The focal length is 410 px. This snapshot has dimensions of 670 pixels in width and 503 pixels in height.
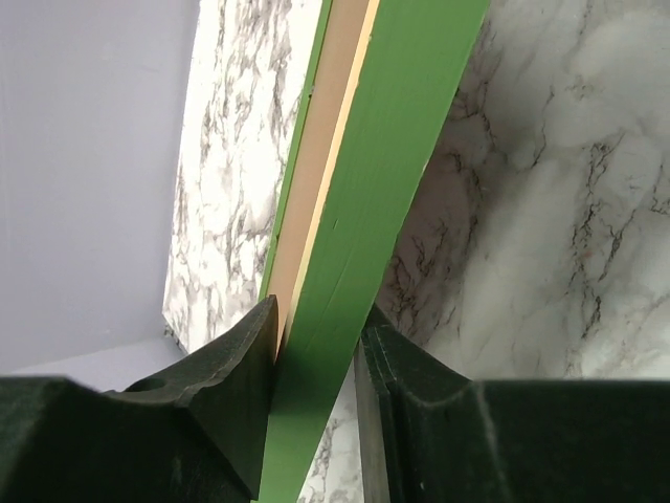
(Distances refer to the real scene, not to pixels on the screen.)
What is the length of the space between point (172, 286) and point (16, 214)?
266mm

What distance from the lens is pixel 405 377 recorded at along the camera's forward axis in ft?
0.255

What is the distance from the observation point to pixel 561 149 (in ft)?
0.879

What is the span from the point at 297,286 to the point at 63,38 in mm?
629

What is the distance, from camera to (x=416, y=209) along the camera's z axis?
1.166 feet

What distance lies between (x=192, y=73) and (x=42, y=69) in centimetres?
19.6

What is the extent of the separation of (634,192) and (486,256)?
0.103m

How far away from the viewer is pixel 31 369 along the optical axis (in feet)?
2.316

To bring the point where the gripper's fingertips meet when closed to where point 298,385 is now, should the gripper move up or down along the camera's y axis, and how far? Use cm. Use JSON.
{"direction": "down", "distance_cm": 1.9}

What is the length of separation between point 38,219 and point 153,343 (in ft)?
1.089

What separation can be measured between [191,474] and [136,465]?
0.050 ft

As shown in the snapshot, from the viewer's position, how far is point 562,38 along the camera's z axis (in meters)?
0.261

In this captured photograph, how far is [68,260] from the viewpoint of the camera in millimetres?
672

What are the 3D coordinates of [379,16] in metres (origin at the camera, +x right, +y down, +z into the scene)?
(0.008, -0.043, 0.073)

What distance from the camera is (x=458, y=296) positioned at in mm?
334

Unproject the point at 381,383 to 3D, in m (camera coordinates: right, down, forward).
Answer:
(0.009, 0.025, 0.082)

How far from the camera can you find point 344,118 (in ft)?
0.276

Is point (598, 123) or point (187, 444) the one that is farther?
point (598, 123)

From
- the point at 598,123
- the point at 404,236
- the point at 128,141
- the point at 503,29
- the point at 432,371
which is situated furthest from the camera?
the point at 128,141

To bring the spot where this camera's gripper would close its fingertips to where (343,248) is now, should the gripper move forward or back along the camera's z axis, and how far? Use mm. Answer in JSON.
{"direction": "back", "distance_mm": 51}

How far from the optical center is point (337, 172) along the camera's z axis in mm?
88

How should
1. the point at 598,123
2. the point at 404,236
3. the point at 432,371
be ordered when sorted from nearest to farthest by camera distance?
the point at 432,371 < the point at 598,123 < the point at 404,236

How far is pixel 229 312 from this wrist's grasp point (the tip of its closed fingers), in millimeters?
496

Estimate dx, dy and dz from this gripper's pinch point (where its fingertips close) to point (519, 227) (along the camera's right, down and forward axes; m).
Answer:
(0.137, -0.039, 0.144)

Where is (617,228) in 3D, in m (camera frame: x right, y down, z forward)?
(0.172, -0.017, 0.250)

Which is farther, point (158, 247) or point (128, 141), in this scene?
point (158, 247)

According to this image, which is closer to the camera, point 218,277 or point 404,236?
point 404,236
